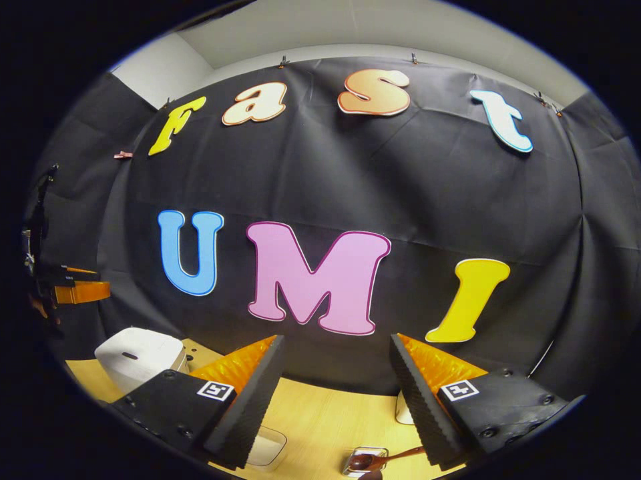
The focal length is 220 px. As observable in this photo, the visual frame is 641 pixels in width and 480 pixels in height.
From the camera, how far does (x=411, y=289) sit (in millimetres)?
473

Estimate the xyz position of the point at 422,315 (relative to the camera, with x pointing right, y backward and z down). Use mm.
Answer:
(263, -474, 222)

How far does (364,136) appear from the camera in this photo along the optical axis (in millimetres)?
478

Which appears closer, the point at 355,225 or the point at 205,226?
the point at 355,225

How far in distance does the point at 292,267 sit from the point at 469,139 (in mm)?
594

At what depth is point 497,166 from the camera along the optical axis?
1.203ft

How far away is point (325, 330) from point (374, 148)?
0.557m

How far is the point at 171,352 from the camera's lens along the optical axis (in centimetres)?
44.5

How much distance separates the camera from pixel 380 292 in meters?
0.491

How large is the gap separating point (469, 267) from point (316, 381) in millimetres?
654

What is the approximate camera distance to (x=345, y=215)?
0.493m

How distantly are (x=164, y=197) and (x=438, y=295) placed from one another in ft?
3.133

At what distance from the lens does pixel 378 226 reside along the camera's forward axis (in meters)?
0.480

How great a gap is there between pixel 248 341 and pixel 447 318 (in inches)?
24.84

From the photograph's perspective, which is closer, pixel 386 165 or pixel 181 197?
pixel 386 165

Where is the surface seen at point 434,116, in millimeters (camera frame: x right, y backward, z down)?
(290, -412, -375)

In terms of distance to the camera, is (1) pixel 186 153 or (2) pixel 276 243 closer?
(2) pixel 276 243

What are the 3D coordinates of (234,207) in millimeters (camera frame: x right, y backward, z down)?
(-241, -555, -103)

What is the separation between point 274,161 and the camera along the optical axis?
528 mm

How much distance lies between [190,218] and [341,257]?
19.32 inches

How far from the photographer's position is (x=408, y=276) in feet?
1.550
